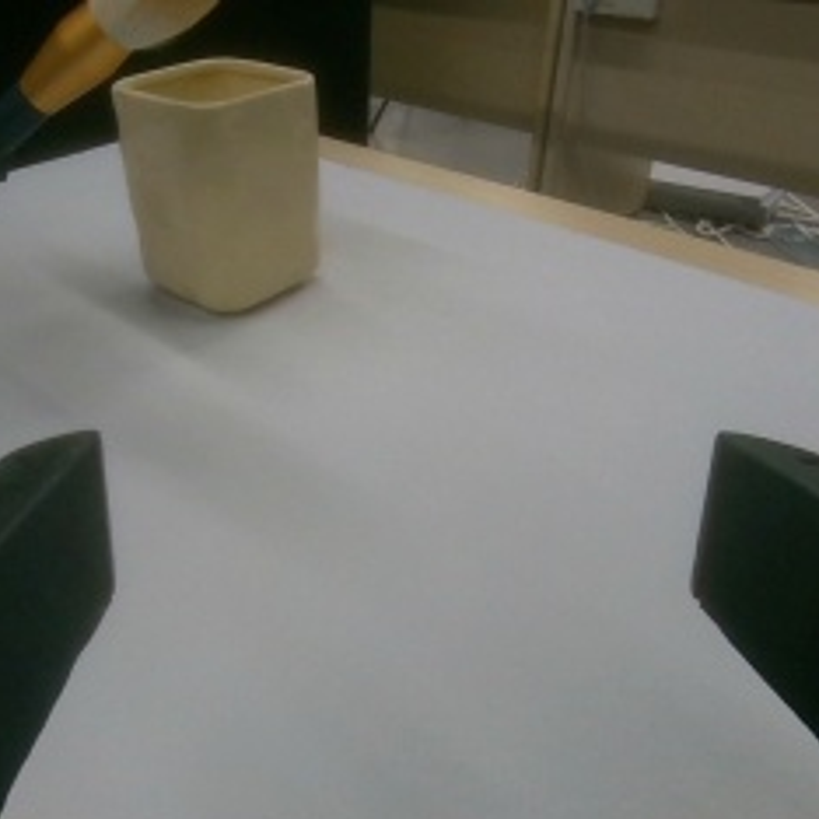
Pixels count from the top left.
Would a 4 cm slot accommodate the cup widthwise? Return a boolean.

False

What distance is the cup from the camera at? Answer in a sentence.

The cup appears at a camera distance of 33.8 cm.

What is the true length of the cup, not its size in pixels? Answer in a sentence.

In real life, the cup is about 13.9 cm long.

